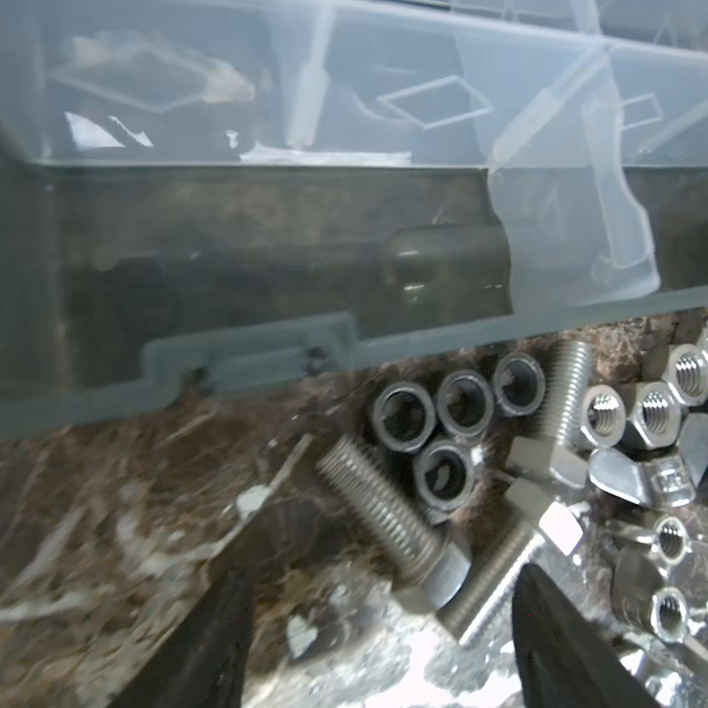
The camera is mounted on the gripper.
If you read the image row by row starting at the bottom edge, which of the silver screw seen at <570, 355> or the silvery threaded metal screw seen at <350, 470> comes up first? Answer: the silvery threaded metal screw
Would the horizontal pixel coordinate of the centre be larger than that of the silver screw seen at <570, 355>? Answer: no
If you slide a sheet of paper down over the printed photo from its top edge, which of the silvery threaded metal screw seen at <350, 470> or the silver screw seen at <570, 355> gets hidden first? Answer: the silver screw
